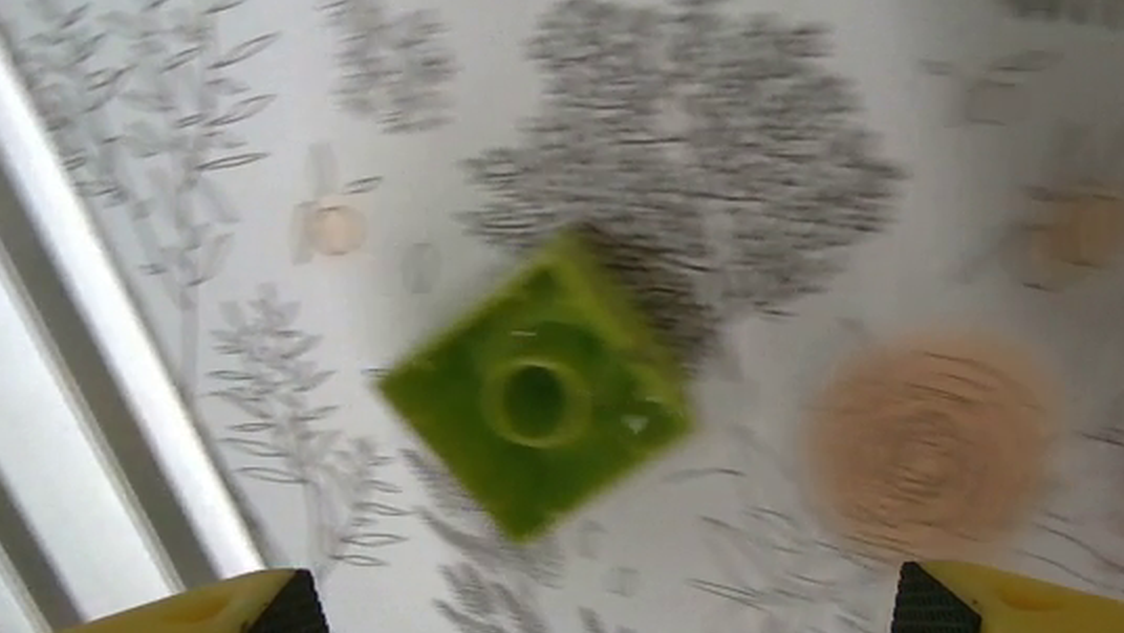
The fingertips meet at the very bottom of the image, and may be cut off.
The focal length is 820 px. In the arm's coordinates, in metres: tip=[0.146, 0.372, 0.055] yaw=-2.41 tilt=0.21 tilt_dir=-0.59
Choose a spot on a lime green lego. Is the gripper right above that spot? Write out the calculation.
Lime green lego: pixel (550, 388)
Spot straight below the gripper: (617, 518)
Offset right in the picture ~ -0.010 m
Offset up in the picture ~ 0.017 m
Picture right, in the arm's axes = (cos(yaw), sin(yaw)) = (cos(-2.41), sin(-2.41)) = (-0.744, -0.668)
Picture up, in the arm's axes = (-sin(yaw), cos(yaw)) = (0.668, -0.744)
Move = offset right * picture right + offset up * picture up = -0.010 * (-0.744, -0.668) + 0.017 * (0.668, -0.744) = (0.019, -0.006) m
Goal = tip + move = (0.146, 0.372) + (0.019, -0.006) = (0.165, 0.366) m
Distance to move = sqrt(0.019**2 + (-0.006)**2) = 0.01992 m
Lined up (within 0.02 m)? 0.01992 < 0.02, so yes
